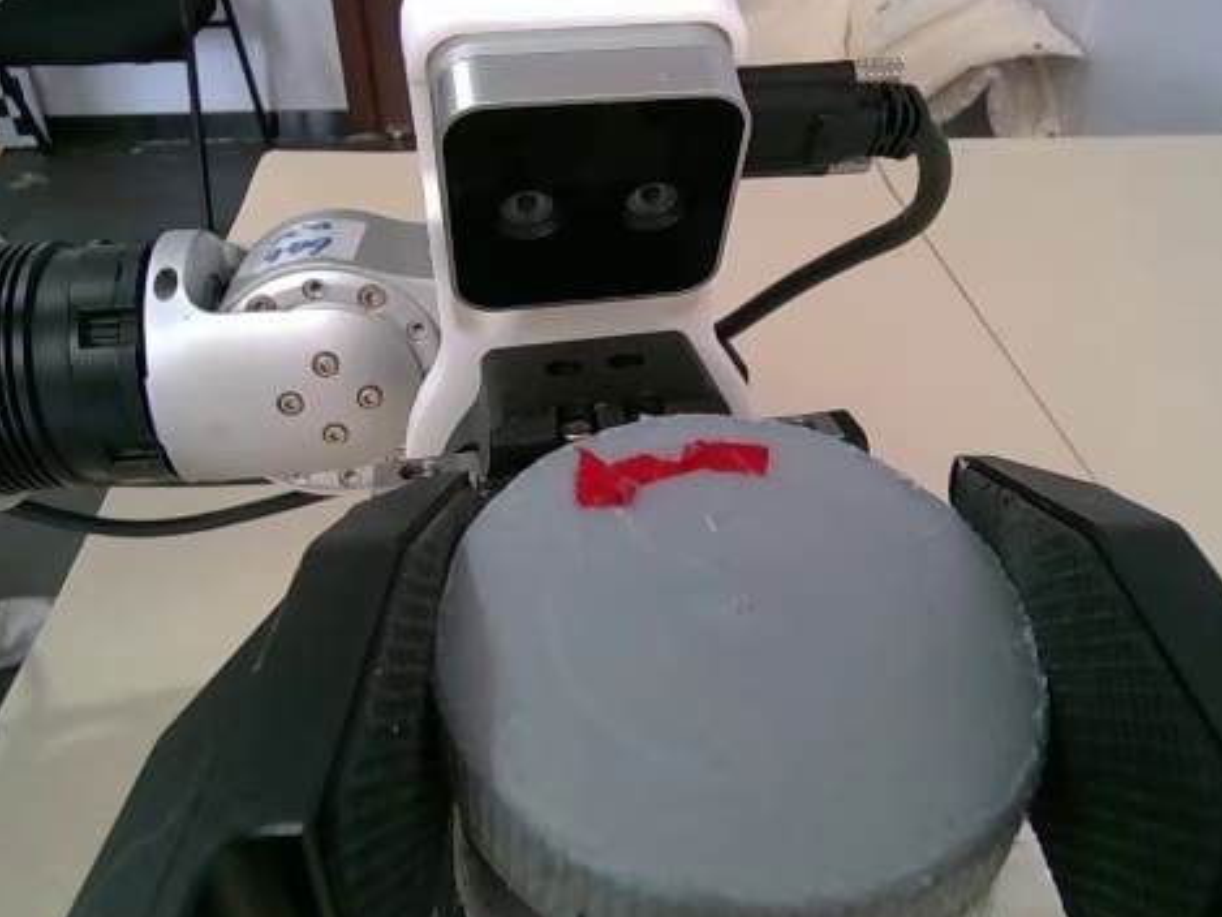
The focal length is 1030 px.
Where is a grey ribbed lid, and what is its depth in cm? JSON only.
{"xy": [741, 704], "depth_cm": 7.3}
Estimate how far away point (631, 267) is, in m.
0.157
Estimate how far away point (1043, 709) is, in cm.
7.6
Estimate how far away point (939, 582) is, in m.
0.081
